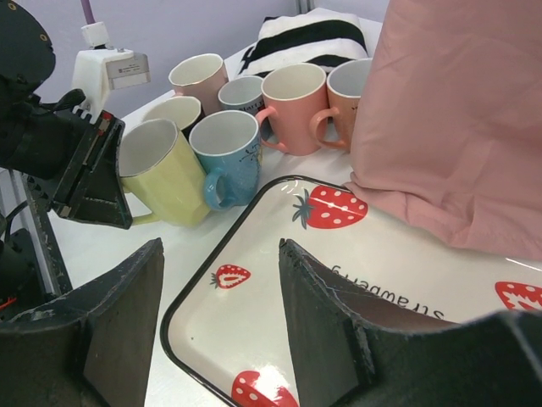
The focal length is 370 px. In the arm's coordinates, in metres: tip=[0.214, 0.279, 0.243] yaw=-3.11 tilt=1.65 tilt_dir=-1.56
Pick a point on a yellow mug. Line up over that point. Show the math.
Yellow mug: at (163, 174)
Going straight down, the gripper lands at: (291, 406)
Error right in the picture ≈ -0.085 m
Error up in the picture ≈ 0.179 m
Picture right, in the arm's axes = (cos(yaw), sin(yaw)) = (cos(-3.11), sin(-3.11)) = (-1.000, -0.032)
Picture up, in the arm's axes = (-sin(yaw), cos(yaw)) = (0.032, -1.000)
Move = error right · picture right + error up · picture up = -0.085 · (-1.000, -0.032) + 0.179 · (0.032, -1.000) = (0.091, -0.176) m
Target = tip + move = (0.214, 0.279) + (0.091, -0.176) = (0.305, 0.103) m
Length of the move = √(0.091² + (-0.176)²) = 0.198 m
Lined up before moving (within 0.02 m)? 0.198 ≥ 0.02, so no
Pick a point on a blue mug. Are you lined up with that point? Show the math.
Blue mug: at (231, 157)
Going straight down, the gripper lands at: (291, 406)
Error right in the picture ≈ -0.024 m
Error up in the picture ≈ 0.222 m
Picture right, in the arm's axes = (cos(yaw), sin(yaw)) = (cos(-3.11), sin(-3.11)) = (-1.000, -0.032)
Picture up, in the arm's axes = (-sin(yaw), cos(yaw)) = (0.032, -1.000)
Move = error right · picture right + error up · picture up = -0.024 · (-1.000, -0.032) + 0.222 · (0.032, -1.000) = (0.031, -0.221) m
Target = tip + move = (0.214, 0.279) + (0.031, -0.221) = (0.245, 0.058) m
Length of the move = √(0.031² + (-0.221)²) = 0.223 m
Lined up (within 0.02 m)? 0.223 ≥ 0.02, so no
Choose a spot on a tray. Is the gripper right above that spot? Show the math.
Tray: at (375, 263)
Going straight down, the gripper lands at: (291, 406)
Error right in the picture ≈ 0.102 m
Error up in the picture ≈ 0.125 m
Picture right, in the arm's axes = (cos(yaw), sin(yaw)) = (cos(-3.11), sin(-3.11)) = (-1.000, -0.032)
Picture up, in the arm's axes = (-sin(yaw), cos(yaw)) = (0.032, -1.000)
Move = error right · picture right + error up · picture up = 0.102 · (-1.000, -0.032) + 0.125 · (0.032, -1.000) = (-0.098, -0.128) m
Target = tip + move = (0.214, 0.279) + (-0.098, -0.128) = (0.116, 0.151) m
Length of the move = √((-0.098)² + (-0.128)²) = 0.161 m
Lined up (within 0.02 m)? 0.161 ≥ 0.02, so no
